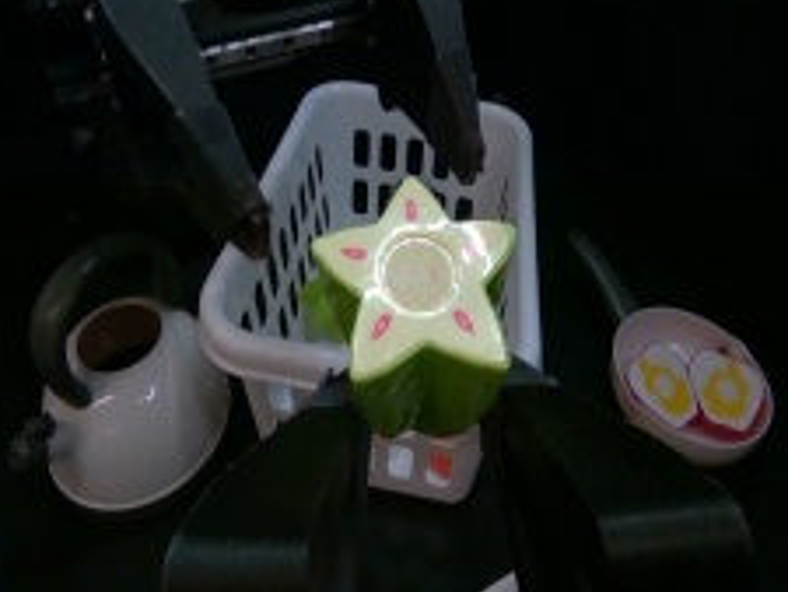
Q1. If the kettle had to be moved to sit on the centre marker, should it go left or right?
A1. Right.

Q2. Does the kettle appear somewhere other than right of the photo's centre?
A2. Yes.

